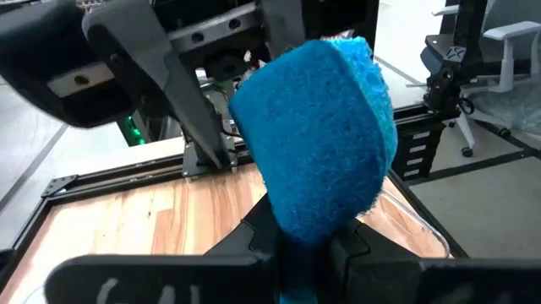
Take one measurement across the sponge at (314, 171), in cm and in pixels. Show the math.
Real span ≈ 3.6 cm
Edges: (264, 184), (395, 151)
Span in pixels = sqrt((395 - 264)^2 + (184 - 151)^2) = 135 px
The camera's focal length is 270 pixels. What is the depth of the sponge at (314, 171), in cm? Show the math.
Distance = focal length * real span / span in pixels = 270 * 3.6 / 135 = 7.2 cm
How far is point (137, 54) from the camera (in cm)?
11.6
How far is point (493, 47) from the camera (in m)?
1.514
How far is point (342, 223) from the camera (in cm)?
7.3
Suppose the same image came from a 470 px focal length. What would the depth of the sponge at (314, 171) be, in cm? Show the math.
Distance = focal length * real span / span in pixels = 470 * 3.6 / 135 = 12.5 cm
